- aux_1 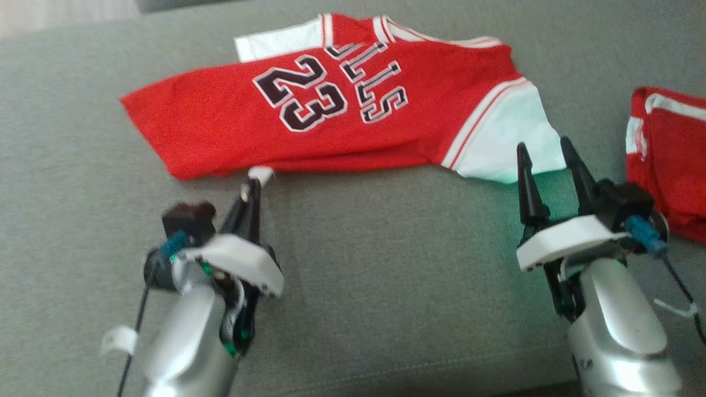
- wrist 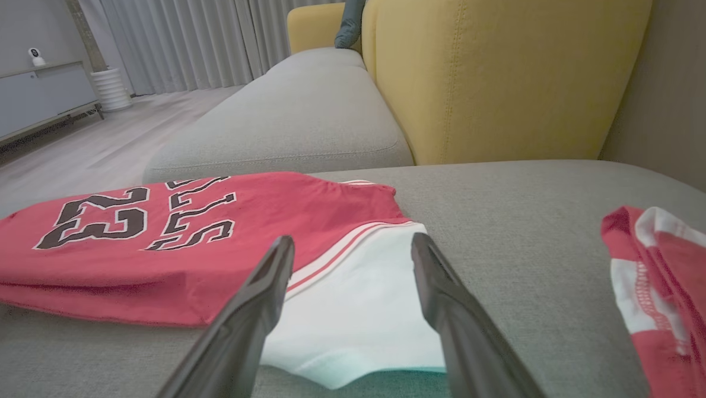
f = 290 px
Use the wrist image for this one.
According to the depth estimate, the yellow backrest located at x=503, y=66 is 43 centimetres from the camera.
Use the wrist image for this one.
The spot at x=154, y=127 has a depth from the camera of 216 centimetres.
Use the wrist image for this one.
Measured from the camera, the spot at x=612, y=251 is 16 centimetres away.
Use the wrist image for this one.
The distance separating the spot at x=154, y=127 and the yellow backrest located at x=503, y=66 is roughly 244 centimetres.
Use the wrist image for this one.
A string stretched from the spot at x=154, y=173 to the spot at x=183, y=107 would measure 255 centimetres.
